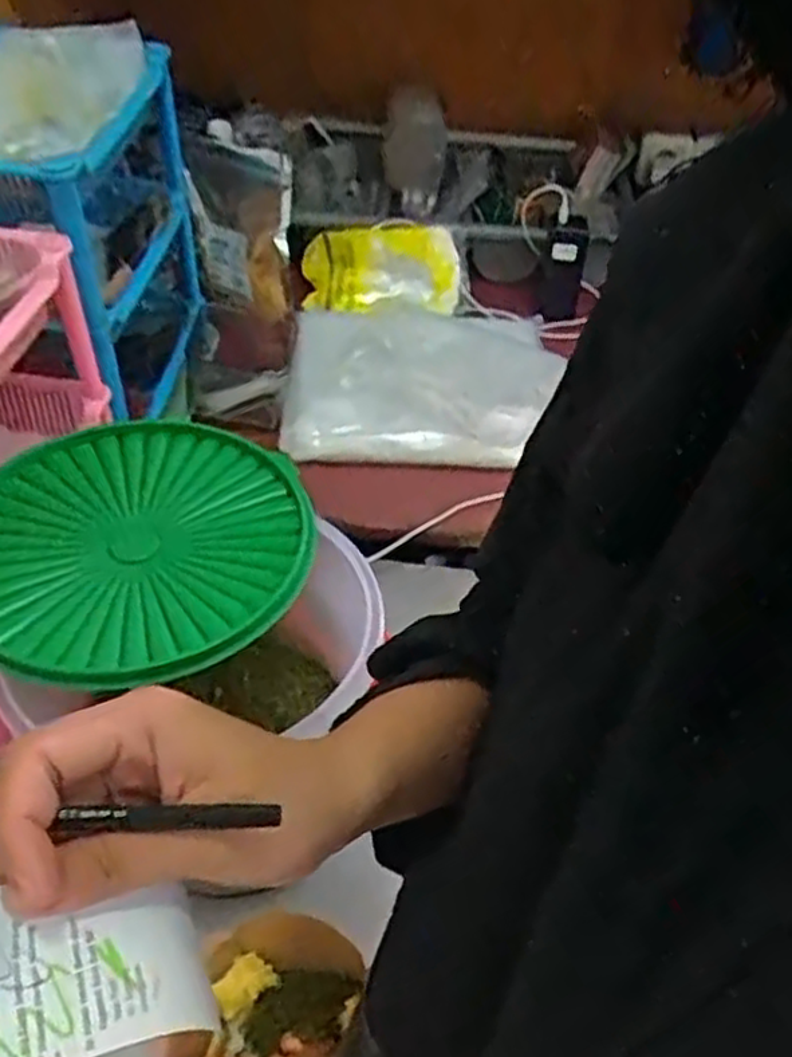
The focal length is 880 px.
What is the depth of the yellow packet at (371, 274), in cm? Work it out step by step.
Edges: (300, 265), (461, 269)
Physical size ≈ 22.6 cm
Apparent size = √((461 - 300)² + (269 - 265)²) = 161 px
Depth = focal length · physical size / apparent size = 880 · 22.6 / 161 = 123.5 cm
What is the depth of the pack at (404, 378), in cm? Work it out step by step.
Edges: (287, 377), (557, 387)
Physical size ≈ 33.8 cm
Apparent size = √((557 - 287)² + (387 - 377)²) = 270 px
Depth = focal length · physical size / apparent size = 880 · 33.8 / 270 = 110.2 cm
